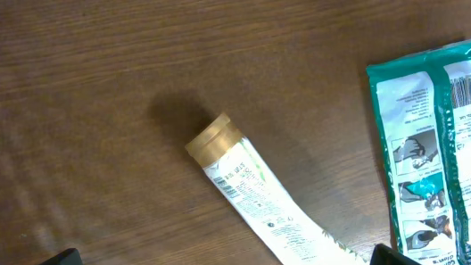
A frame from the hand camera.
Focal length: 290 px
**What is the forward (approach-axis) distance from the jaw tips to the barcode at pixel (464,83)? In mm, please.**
~244 millimeters.

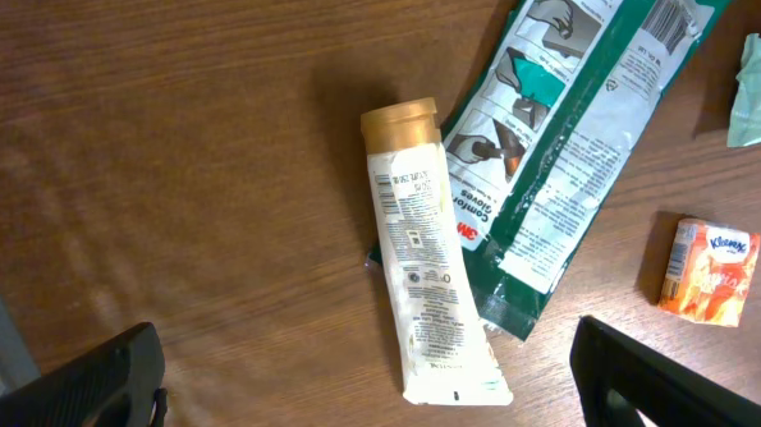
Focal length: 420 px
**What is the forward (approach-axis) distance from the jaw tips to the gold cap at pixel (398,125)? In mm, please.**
~163 millimeters.

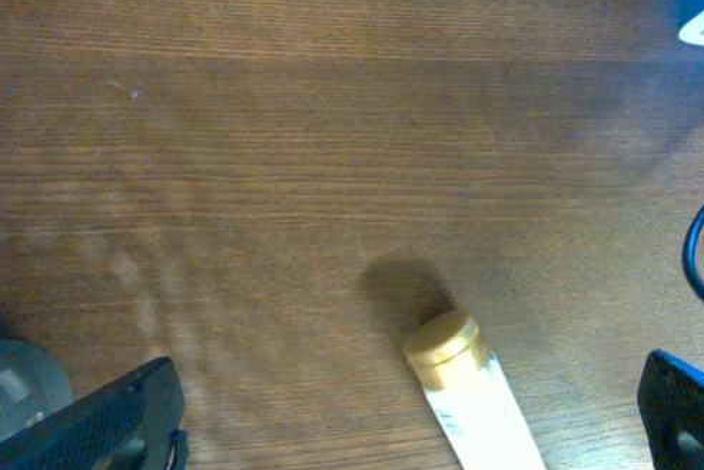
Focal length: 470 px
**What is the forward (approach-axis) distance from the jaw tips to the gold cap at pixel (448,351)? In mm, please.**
~131 millimeters.

